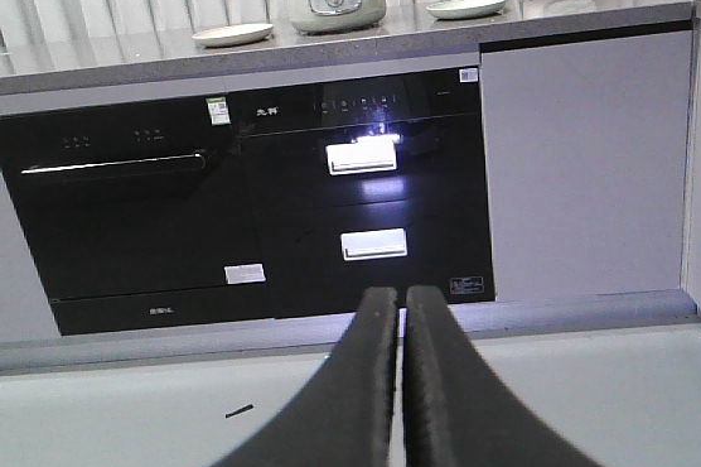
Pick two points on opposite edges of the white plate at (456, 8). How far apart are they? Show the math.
Real size ≈ 17.2 cm
Edge pixels: (431, 12), (504, 3)
Size in the image = √((504 - 431)² + (12 - 3)²) = 74 px
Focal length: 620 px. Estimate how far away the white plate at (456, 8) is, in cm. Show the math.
Distance = focal length · real size / size in the image = 620 · 17.2 / 74 = 144.1 cm
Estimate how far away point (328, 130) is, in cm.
146.8
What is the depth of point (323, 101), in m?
1.44
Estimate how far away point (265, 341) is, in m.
1.70
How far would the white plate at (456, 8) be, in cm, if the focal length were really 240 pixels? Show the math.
Distance = focal length · real size / size in the image = 240 · 17.2 / 74 = 55.8 cm
